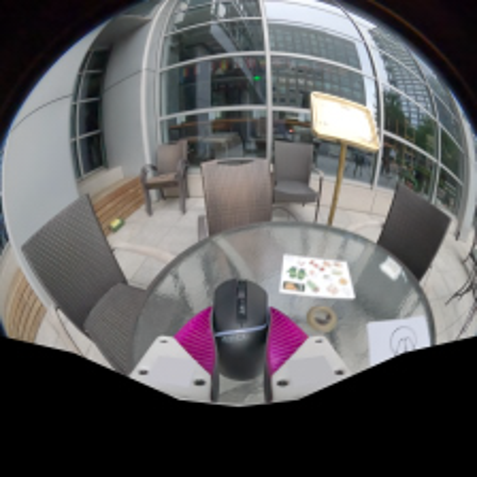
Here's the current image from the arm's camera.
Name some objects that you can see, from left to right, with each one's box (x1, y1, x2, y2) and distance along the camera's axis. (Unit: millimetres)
1. wooden bench: [92, 177, 145, 234]; 2429 mm
2. yellow green object: [109, 219, 124, 232]; 2203 mm
3. brown wicker chair: [141, 138, 190, 215]; 2628 mm
4. brown wicker chair: [198, 158, 275, 238]; 1297 mm
5. brown wicker chair: [273, 141, 324, 221]; 2295 mm
6. sticker sheet: [279, 256, 356, 298]; 490 mm
7. tape roll: [307, 307, 336, 332]; 379 mm
8. gold sign stand: [311, 92, 379, 226]; 770 mm

